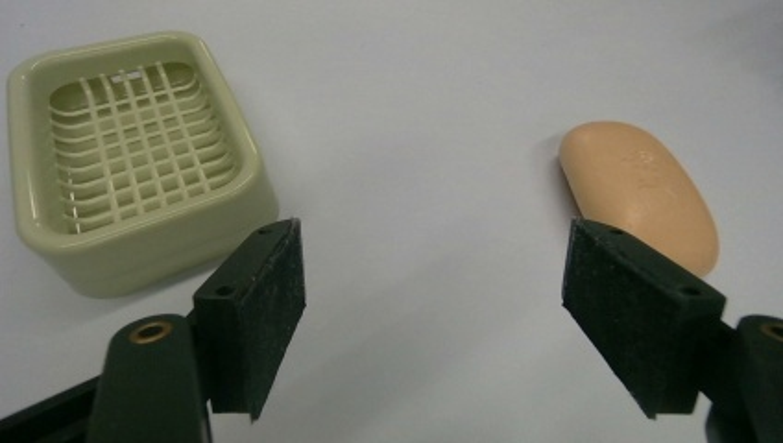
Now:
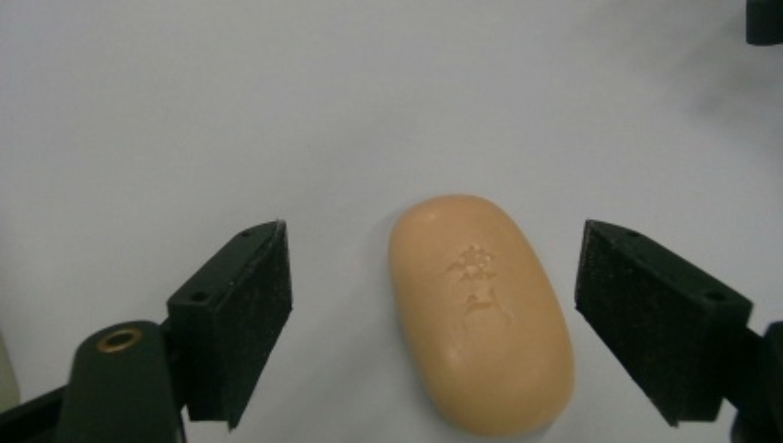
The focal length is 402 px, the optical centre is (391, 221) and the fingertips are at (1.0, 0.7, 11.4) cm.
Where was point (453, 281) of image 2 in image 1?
[626, 168]
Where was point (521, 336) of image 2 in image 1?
[682, 210]
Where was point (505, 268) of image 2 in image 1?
[663, 167]
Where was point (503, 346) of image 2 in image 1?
[668, 213]
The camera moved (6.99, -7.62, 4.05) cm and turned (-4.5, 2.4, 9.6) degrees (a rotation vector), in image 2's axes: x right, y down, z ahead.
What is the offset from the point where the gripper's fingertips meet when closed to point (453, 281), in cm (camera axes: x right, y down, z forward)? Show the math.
In image 1: (626, 168)
Lens distortion: small
Without the rotation = (626, 168) rotated by (4.5, -2.4, -9.6) degrees = (593, 100)
Shift in y = 100 - 281 = -181 px
Pixels from centre = 100 - 221 = -121 px
Depth = (focal length × move down - pixels from centre × move ahead) / shift = (402 × (-7.62) - (-121) × 4.05) / (-181) = (-3063.24 - (-490.05)) / (-181) = -2573.19 / (-181) = 14.2 cm
Right of the camera = (x - centre x) × depth / focal length = (453 - 391) × 14.2 / 402 = 2.2 cm
Down from the camera = (y - centre y) × depth / focal length = (281 - 221) × 14.2 / 402 = 2.1 cm
Offset = (right, down, depth) - fingertips = (2.2, 2.1, 14.2) - (1.0, 0.7, 11.4) = (1.2, 1.4, 2.8) cm
Is that point where the fingertips would close? no
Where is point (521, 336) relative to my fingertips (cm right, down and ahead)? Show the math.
In image 1: (682, 210)
Lens distortion: small
Without the rotation = (682, 210) rotated by (4.5, -2.4, -9.6) degrees = (651, 133)
Shift in y = 133 - 336 = -203 px
Pixels from centre = 133 - 221 = -88 px
Depth = (focal length × move down - pixels from centre × move ahead) / shift = (402 × (-7.62) - (-88) × 4.05) / (-203) = (-3063.24 - (-356.4)) / (-203) = -2706.84 / (-203) = 13.3 cm
Right of the camera = (x - centre x) × depth / focal length = (521 - 391) × 13.3 / 402 = 4.3 cm
Down from the camera = (y - centre y) × depth / focal length = (336 - 221) × 13.3 / 402 = 3.8 cm
Offset = (right, down, depth) - fingertips = (4.3, 3.8, 13.3) - (1.0, 0.7, 11.4) = (3.3, 3.1, 1.9) cm
Is that point where the fingertips would close? no
